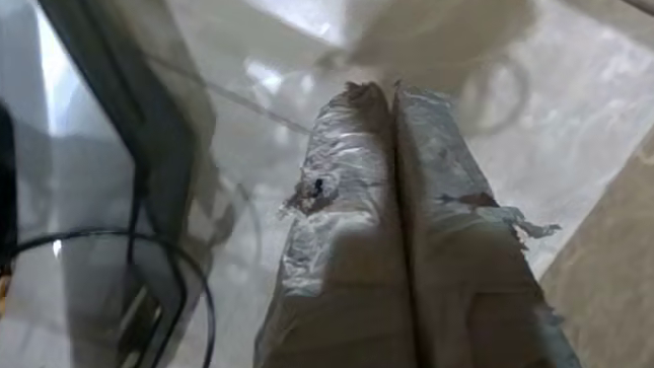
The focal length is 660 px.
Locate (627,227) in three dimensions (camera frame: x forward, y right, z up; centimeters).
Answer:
(65.4, 30.0, -4.3)

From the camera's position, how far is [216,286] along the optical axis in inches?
32.87

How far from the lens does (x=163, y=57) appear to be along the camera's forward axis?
2.318 ft

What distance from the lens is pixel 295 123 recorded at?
2.387 ft

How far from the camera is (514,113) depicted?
0.690 metres

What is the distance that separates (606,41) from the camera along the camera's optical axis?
0.648 metres

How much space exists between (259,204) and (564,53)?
37.6 cm

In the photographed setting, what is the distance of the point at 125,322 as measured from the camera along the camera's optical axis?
605 millimetres

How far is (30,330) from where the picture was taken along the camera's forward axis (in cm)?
56.2

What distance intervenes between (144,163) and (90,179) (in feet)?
0.142

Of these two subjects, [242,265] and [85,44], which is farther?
[242,265]

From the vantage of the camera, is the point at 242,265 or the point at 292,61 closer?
the point at 292,61

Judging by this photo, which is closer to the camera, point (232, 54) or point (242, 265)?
point (232, 54)

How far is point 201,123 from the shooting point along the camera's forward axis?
73.7 cm

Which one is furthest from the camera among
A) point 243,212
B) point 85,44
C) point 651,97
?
point 243,212

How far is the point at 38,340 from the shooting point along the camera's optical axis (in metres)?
0.564

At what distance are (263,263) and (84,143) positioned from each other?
36.2 cm

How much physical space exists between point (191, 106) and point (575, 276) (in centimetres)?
45.9

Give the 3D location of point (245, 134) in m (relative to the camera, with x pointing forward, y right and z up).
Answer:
(0.737, -0.092, 0.057)

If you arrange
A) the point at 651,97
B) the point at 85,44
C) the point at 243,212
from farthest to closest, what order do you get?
1. the point at 243,212
2. the point at 651,97
3. the point at 85,44

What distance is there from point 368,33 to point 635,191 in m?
0.316

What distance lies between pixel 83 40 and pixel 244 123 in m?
0.275

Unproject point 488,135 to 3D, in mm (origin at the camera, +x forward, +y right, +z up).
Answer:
(705, 173, 54)
